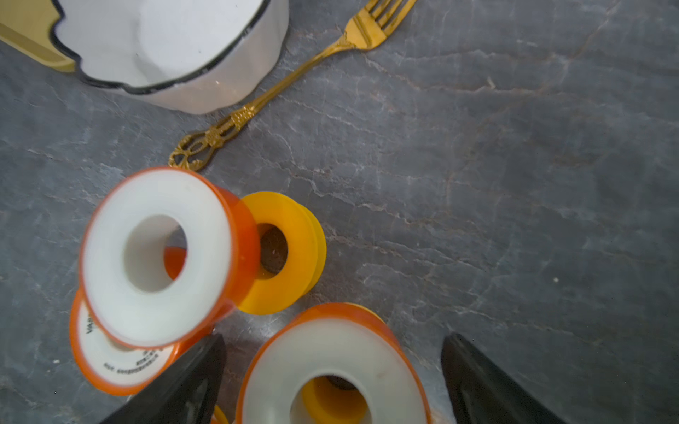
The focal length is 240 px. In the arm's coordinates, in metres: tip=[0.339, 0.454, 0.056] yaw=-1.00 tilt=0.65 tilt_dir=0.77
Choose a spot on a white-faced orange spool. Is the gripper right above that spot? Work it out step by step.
White-faced orange spool: pixel (331, 366)
Where the gripper would land: (334, 346)
Error right in the image ≈ -0.001 m
Error up in the image ≈ -0.007 m
Image right, in the arm's axes = (cos(yaw), sin(yaw)) = (cos(-1.00), sin(-1.00)) = (0.540, -0.841)
Image up, in the arm's axes = (-sin(yaw), cos(yaw)) = (0.841, 0.540)
Move = error right × image right + error up × image up = -0.001 × (0.540, -0.841) + (-0.007) × (0.841, 0.540) = (-0.006, -0.003) m
New position = tip + move = (0.339, 0.454) + (-0.006, -0.003) = (0.333, 0.451) m
Distance to move = √((-0.006)² + (-0.003)²) = 0.007 m
Lined up (within 0.02 m)? 0.007 < 0.02, so yes
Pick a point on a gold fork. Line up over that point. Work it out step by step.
Gold fork: pixel (364, 30)
Where the gripper would land: (334, 346)
Error right in the image ≈ 0.013 m
Error up in the image ≈ 0.166 m
Image right, in the arm's axes = (cos(yaw), sin(yaw)) = (cos(-1.00), sin(-1.00)) = (0.540, -0.841)
Image up, in the arm's axes = (-sin(yaw), cos(yaw)) = (0.841, 0.540)
Move = error right × image right + error up × image up = 0.013 × (0.540, -0.841) + 0.166 × (0.841, 0.540) = (0.147, 0.079) m
New position = tip + move = (0.339, 0.454) + (0.147, 0.079) = (0.486, 0.533) m
Distance to move = √(0.147² + 0.079²) = 0.167 m
Lined up already (within 0.02 m)? 0.167 ≥ 0.02, so no
